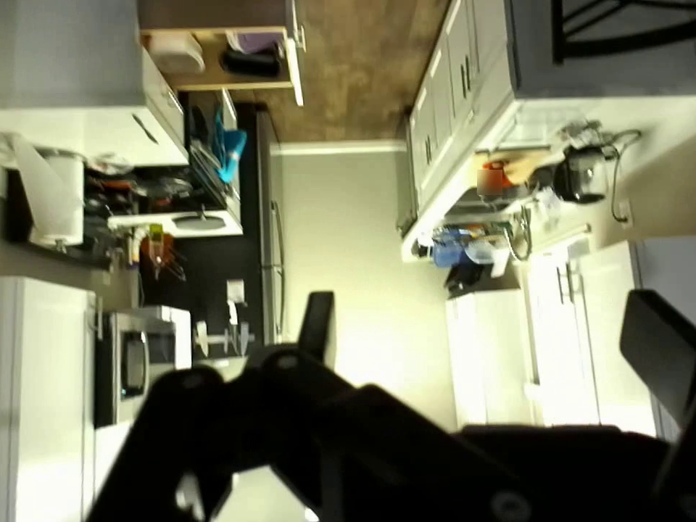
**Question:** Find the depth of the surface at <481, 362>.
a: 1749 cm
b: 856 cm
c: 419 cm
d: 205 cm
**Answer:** c: 419 cm

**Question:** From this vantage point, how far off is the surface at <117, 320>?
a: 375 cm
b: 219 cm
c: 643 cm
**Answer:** b: 219 cm

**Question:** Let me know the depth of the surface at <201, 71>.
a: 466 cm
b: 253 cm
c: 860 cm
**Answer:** b: 253 cm

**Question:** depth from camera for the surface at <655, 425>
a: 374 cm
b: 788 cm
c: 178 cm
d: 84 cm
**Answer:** c: 178 cm

